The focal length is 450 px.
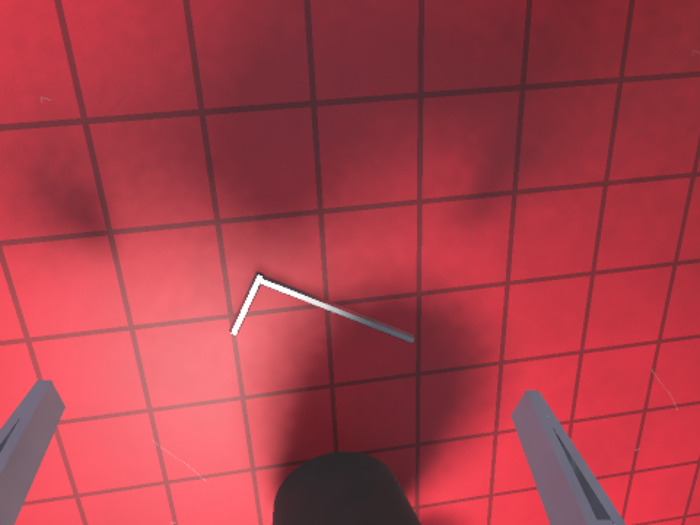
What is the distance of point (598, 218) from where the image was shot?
165 millimetres

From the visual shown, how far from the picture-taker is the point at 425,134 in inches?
5.63

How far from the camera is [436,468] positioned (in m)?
0.188

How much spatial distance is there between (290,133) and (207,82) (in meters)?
0.027

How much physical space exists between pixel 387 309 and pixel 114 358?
9.4 cm

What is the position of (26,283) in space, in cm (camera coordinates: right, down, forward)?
(-10.0, 0.7, 13.1)

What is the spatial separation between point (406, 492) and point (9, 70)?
199mm

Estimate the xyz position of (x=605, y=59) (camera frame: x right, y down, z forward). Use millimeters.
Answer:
(78, -62, 147)

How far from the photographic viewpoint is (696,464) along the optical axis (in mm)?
217

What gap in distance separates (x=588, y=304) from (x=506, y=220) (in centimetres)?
4.9

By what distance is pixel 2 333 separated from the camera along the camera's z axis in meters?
0.134

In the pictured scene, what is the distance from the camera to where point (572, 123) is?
0.152m

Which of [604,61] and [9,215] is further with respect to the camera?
[604,61]

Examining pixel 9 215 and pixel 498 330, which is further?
pixel 498 330

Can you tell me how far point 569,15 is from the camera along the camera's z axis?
14.1cm

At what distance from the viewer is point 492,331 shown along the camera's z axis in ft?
0.564
